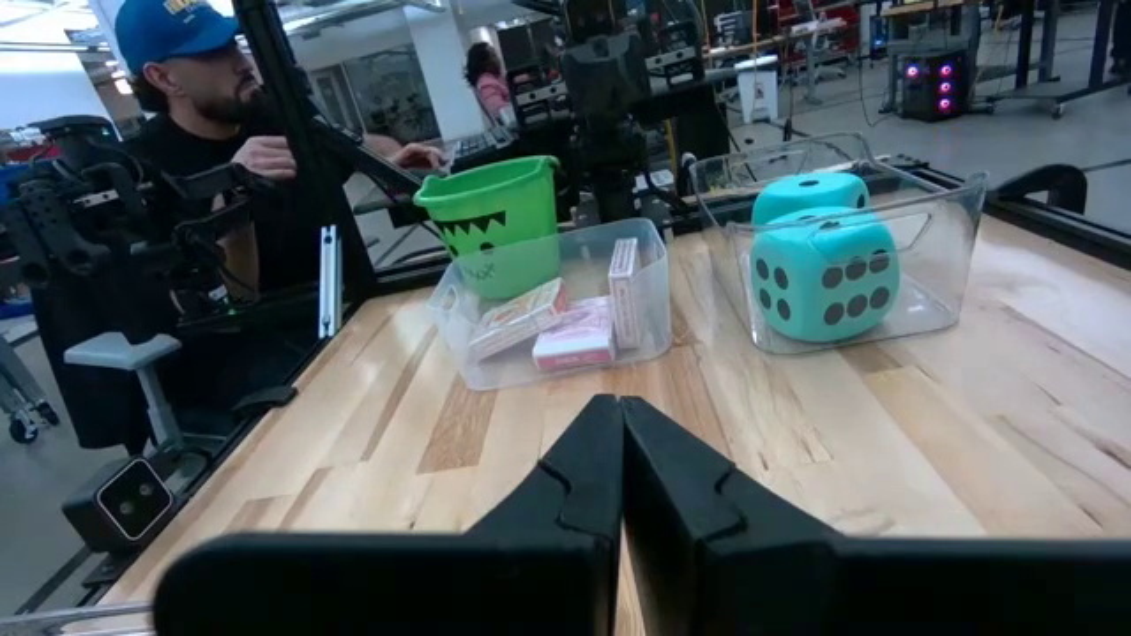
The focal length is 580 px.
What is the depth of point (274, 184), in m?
0.74
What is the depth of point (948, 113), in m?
4.28
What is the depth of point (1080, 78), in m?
4.12
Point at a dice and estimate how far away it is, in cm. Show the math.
Pixel: (822, 258)
Opposite edges: (817, 210), (833, 339)
Apparent span = √((833 − 817)² + (339 − 210)²) = 130 px
Physical span ≈ 9.6 cm
Distance = focal length × physical span ÷ apparent span = 580 × 9.6 ÷ 130 = 42.8 cm
